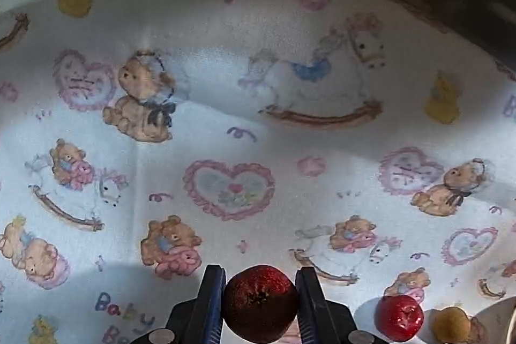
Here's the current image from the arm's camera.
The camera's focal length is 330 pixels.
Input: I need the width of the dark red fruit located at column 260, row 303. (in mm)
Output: Roughly 27 mm.
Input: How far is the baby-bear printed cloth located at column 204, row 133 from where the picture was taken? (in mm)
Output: Roughly 117 mm.
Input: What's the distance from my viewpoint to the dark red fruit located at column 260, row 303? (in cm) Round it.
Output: Roughly 11 cm.
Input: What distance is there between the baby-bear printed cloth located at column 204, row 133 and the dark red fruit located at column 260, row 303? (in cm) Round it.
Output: Roughly 6 cm.
